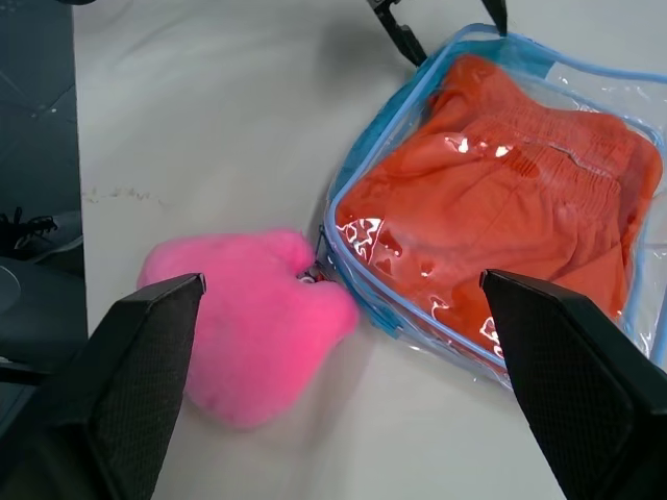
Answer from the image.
I want to know how far the cloth at (500, 199) is from the heart at (251, 324). Answer in centimetres. Just the number. -> 15.9
I want to know how far the spot at pixel (514, 166) is from the spot at pixel (493, 90). Answer in centimetres. Just the number. -> 6.3
I want to know how far the spot at pixel (662, 156) is from the spot at pixel (447, 381). Answer in centimetres. Just the number. -> 24.1
I want to know how far the spot at pixel (281, 356) is from the spot at pixel (305, 97). Answer in centimetres. Just the number. -> 21.0
